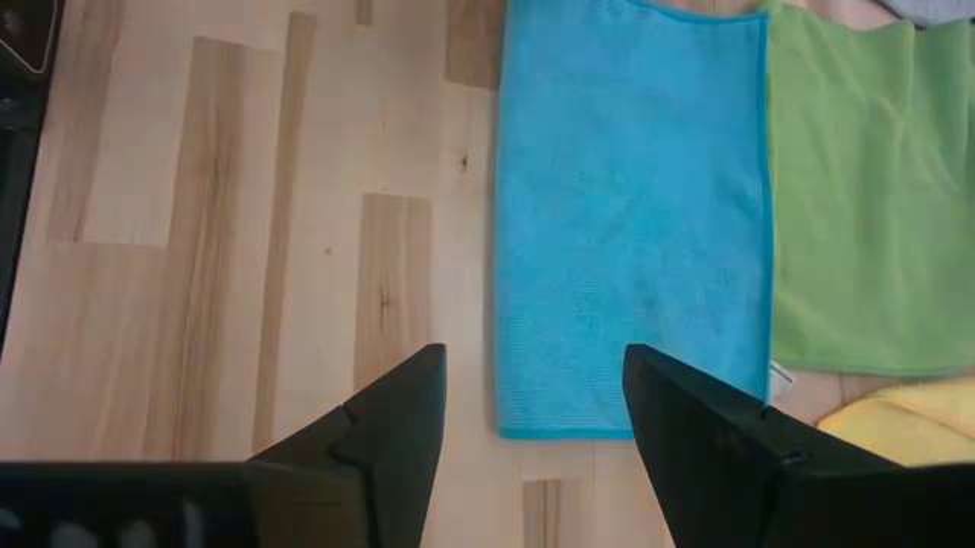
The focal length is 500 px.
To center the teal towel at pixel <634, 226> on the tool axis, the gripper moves 7.9 cm to the right and 2.3 cm down.
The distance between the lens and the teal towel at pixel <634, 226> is 30.9 cm.
